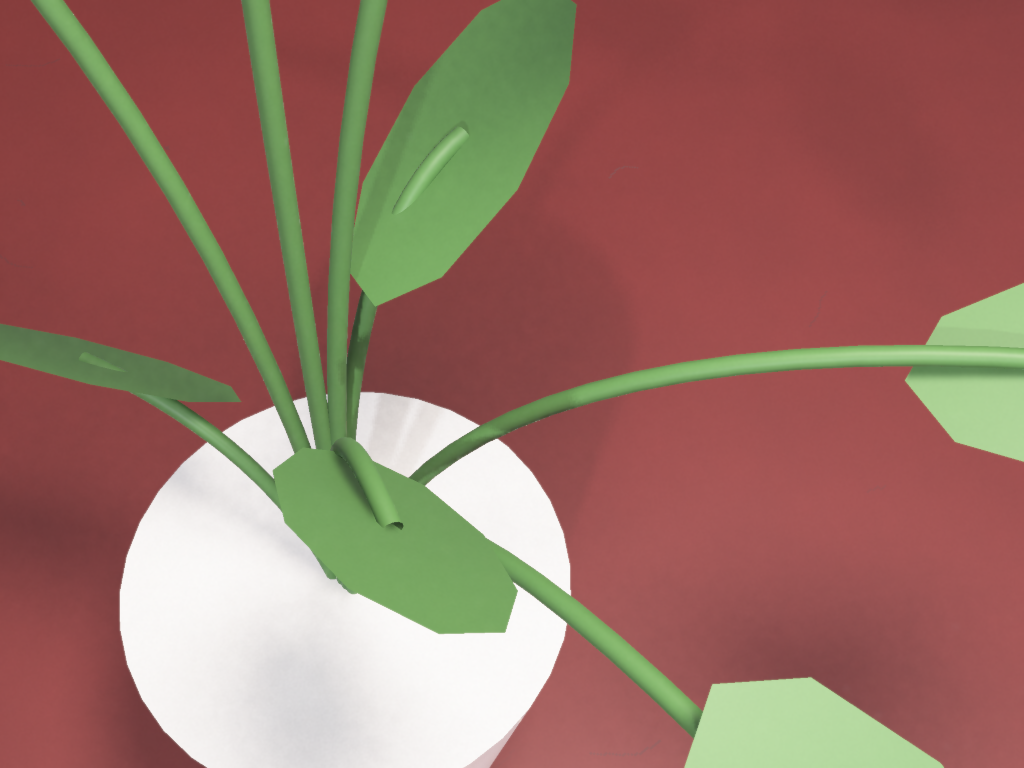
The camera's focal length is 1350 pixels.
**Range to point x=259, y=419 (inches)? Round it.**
15 inches

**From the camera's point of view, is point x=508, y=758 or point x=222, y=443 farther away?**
point x=508, y=758

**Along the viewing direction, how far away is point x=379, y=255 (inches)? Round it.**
10 inches

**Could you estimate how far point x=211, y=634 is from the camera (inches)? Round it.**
13 inches

